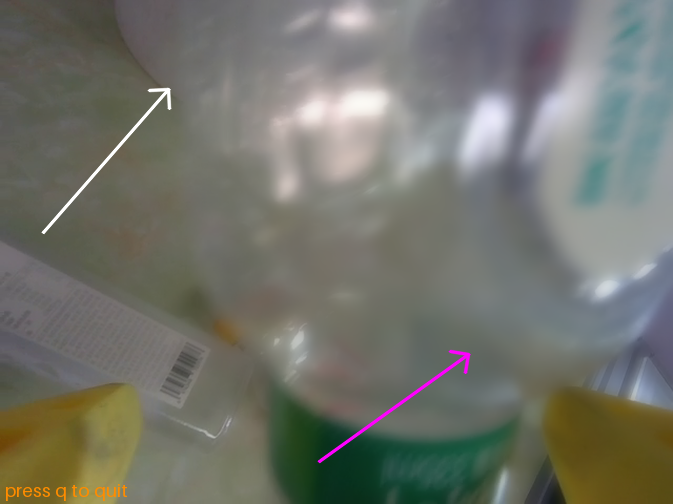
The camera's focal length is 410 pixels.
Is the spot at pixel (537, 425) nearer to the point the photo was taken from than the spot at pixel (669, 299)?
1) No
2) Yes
2
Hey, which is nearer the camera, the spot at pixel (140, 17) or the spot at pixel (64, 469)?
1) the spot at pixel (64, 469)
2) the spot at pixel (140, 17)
1
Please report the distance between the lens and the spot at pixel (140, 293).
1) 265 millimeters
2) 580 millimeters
1
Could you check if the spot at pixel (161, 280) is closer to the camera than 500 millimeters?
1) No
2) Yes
2
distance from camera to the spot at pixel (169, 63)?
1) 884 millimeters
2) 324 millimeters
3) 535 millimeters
2
